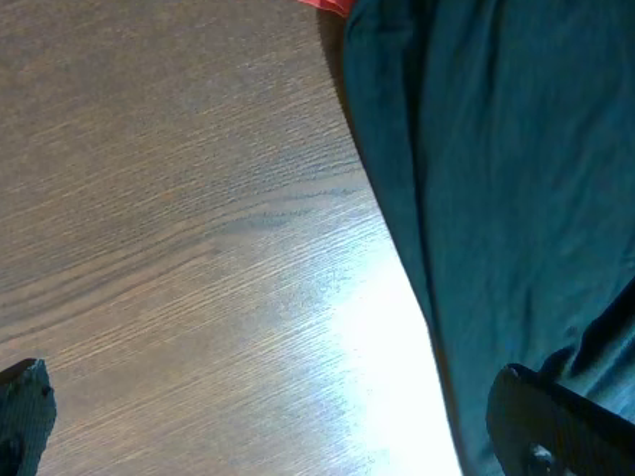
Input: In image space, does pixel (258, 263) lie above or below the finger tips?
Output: above
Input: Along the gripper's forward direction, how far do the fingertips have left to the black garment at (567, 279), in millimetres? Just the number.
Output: 217
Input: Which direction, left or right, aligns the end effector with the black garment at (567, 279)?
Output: right
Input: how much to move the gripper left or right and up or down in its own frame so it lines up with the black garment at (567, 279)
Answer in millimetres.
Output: right 214 / down 111
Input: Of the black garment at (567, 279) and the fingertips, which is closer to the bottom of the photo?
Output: the fingertips
